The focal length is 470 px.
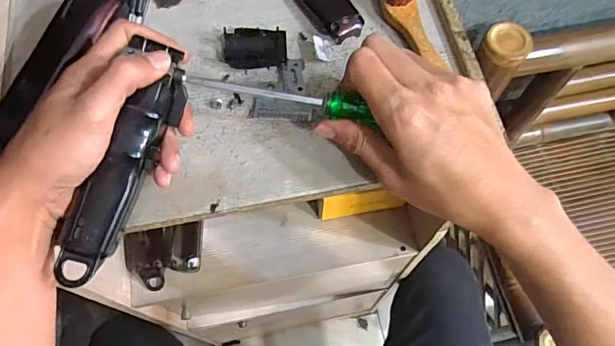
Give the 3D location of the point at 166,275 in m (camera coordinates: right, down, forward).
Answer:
(-0.180, 0.131, 0.595)

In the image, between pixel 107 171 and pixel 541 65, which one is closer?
pixel 107 171

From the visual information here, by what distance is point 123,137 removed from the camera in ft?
1.087

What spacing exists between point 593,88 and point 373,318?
27.10 inches

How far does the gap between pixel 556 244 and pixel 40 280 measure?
0.334 metres

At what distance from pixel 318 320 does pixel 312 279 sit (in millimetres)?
412

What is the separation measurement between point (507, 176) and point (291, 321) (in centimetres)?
95.4

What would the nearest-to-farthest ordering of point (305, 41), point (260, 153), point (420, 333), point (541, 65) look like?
point (260, 153) < point (305, 41) < point (420, 333) < point (541, 65)

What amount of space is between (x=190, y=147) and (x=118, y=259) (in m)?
0.278

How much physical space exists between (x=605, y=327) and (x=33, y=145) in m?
0.370

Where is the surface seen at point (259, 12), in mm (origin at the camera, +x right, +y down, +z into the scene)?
(-43, -143, 418)

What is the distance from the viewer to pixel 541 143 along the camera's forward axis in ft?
3.250

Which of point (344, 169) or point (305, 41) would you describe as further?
point (305, 41)

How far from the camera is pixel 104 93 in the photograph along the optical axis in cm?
28.6

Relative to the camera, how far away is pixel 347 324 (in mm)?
1147

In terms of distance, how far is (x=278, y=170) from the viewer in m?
0.357

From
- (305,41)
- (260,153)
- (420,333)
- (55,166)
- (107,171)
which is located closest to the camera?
(55,166)

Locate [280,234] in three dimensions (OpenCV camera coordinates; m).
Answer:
(-0.036, 0.081, 0.619)

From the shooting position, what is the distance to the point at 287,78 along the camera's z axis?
0.386 m

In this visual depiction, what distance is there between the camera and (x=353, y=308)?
113.7cm

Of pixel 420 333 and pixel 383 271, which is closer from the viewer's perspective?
pixel 420 333

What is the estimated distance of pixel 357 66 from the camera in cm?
30.0

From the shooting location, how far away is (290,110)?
1.227ft
